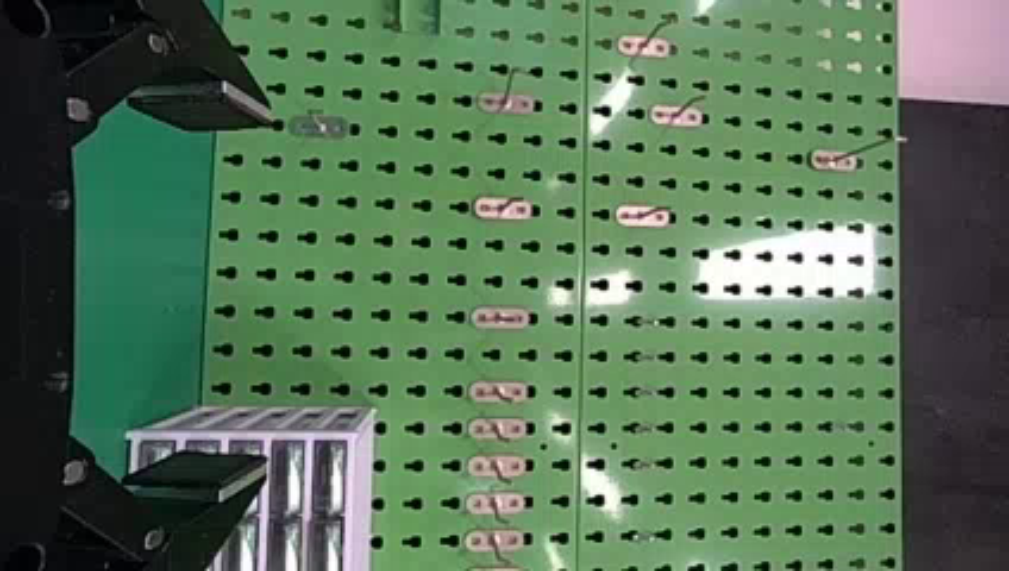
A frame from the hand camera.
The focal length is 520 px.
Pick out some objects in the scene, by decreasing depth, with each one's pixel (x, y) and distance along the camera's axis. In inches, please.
green pegboard: [591, 281], 27.9 in
metal pegboard hook: [310, 124], 26.1 in

